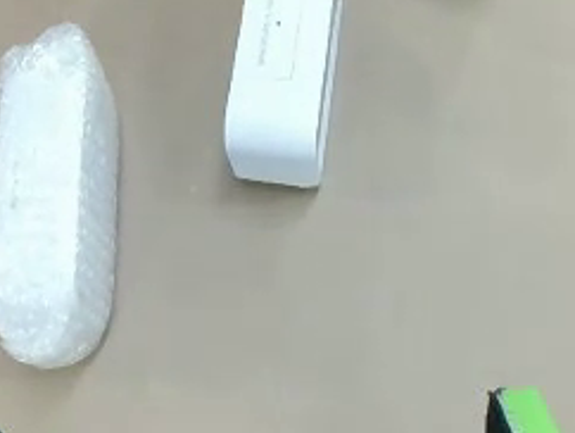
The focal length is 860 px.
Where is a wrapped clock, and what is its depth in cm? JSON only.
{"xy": [51, 198], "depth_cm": 41.7}
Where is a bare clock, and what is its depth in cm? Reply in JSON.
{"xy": [286, 53], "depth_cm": 43.7}
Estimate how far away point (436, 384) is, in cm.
44.1
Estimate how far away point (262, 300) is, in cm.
46.8
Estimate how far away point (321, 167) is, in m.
0.460
